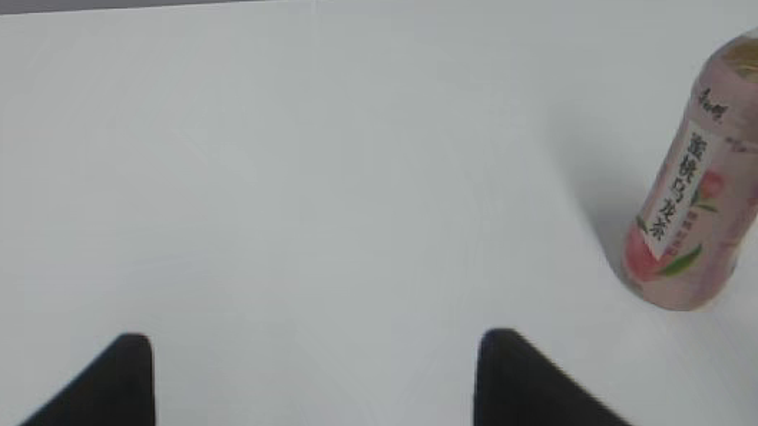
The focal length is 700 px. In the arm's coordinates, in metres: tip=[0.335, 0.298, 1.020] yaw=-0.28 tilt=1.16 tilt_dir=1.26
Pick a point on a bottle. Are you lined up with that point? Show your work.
Bottle: at (699, 200)
Spot straight below the gripper: below the image
Offset right in the image ≈ 0.207 m
Offset up in the image ≈ 0.188 m
Image right, in the arm's axes = (cos(yaw), sin(yaw)) = (cos(-0.28), sin(-0.28)) = (0.961, -0.276)
Image up, in the arm's axes = (-sin(yaw), cos(yaw)) = (0.276, 0.961)
Move = offset right * image right + offset up * image up = 0.207 * (0.961, -0.276) + 0.188 * (0.276, 0.961) = (0.251, 0.124) m
New position = tip + move = (0.335, 0.298) + (0.251, 0.124) = (0.586, 0.422) m
Distance to move = sqrt(0.251^2 + 0.124^2) = 0.280 m
Lined up (within 0.02 m)? 0.280 >= 0.02, so no
